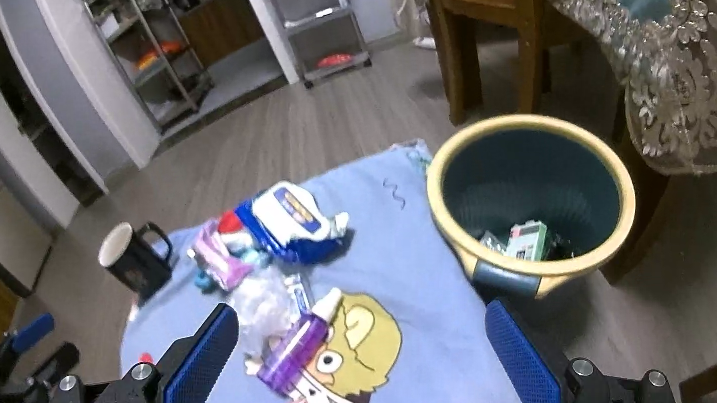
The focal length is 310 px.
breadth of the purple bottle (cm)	3.5
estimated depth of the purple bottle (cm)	26.5
